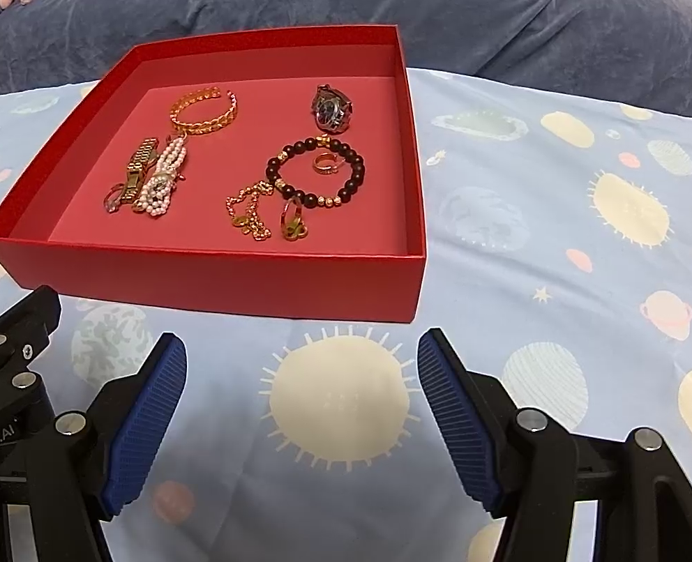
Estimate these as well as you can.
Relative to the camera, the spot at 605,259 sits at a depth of 221 millimeters.
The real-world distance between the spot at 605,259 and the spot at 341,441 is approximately 179 millimeters.
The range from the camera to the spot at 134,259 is 175 millimeters.
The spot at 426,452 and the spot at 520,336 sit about 73 millimeters from each other.
